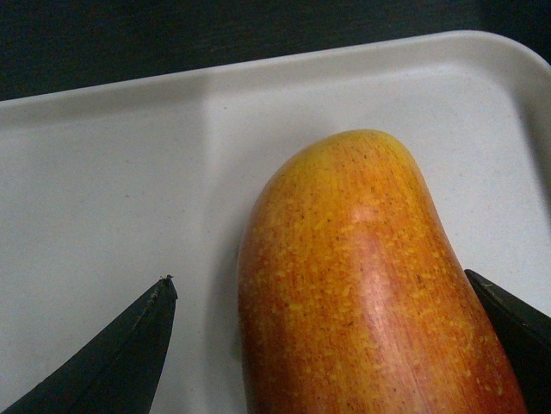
- How far is the mango near [362, 285] from me, looking through this camera?
- Roughly 6.6 cm
- For my depth test, please say which of the spot at [336, 354] and the spot at [15, 239] is the farther object.
- The spot at [15, 239]
- What's the camera's distance to the spot at [287, 241]?
- Roughly 7.4 cm
- If I'm looking through this camera, how far away is the spot at [60, 190]?
- Roughly 13.7 cm
- Tell me which of the spot at [449, 342] and the spot at [232, 250] sits nearer to the lens.
- The spot at [449, 342]
